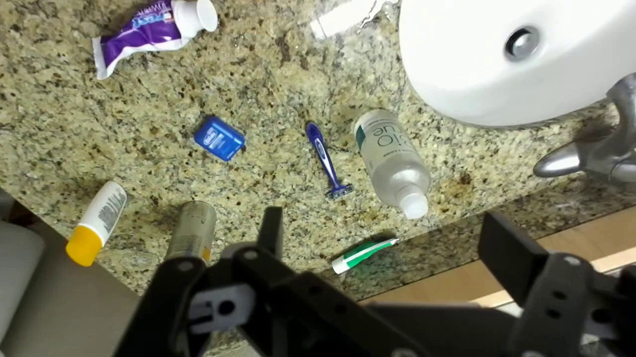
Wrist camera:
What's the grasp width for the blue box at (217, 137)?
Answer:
~5.1 centimetres.
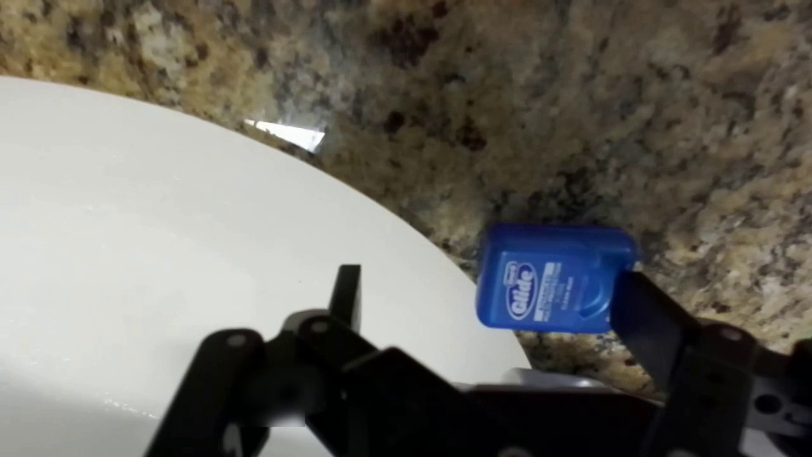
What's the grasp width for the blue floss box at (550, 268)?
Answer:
~4.6 centimetres.
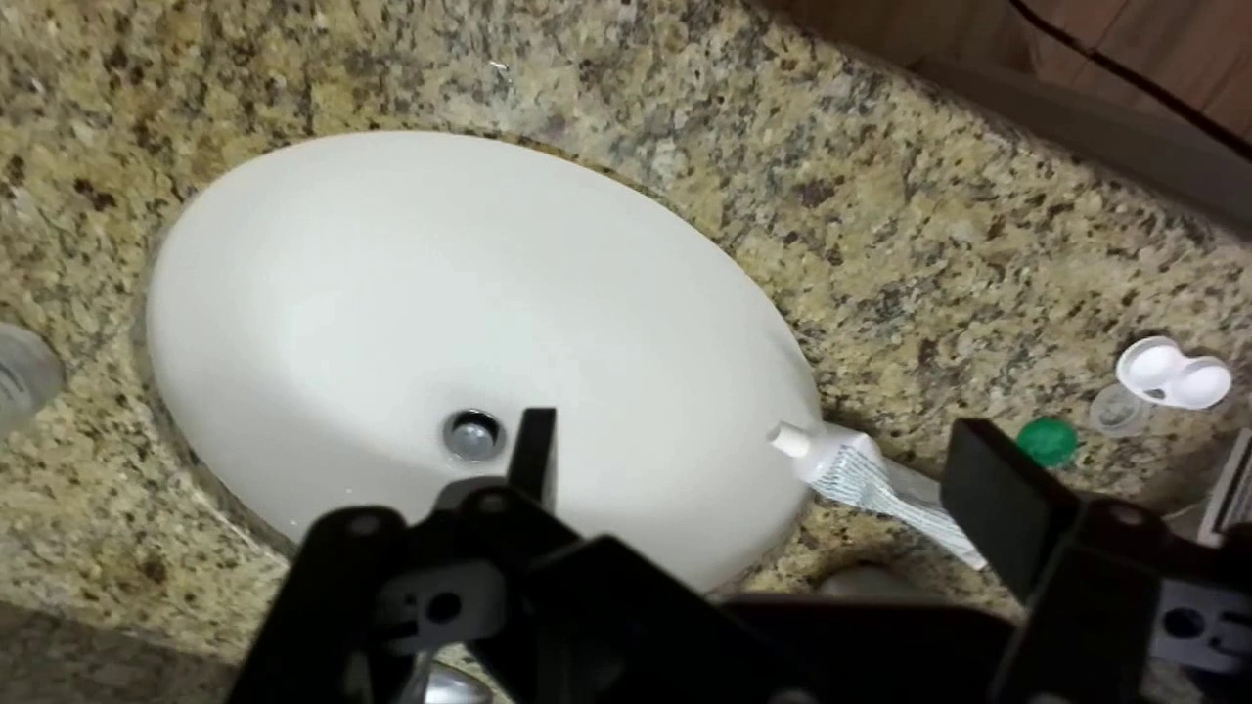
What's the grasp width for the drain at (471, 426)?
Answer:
~3.9 centimetres.
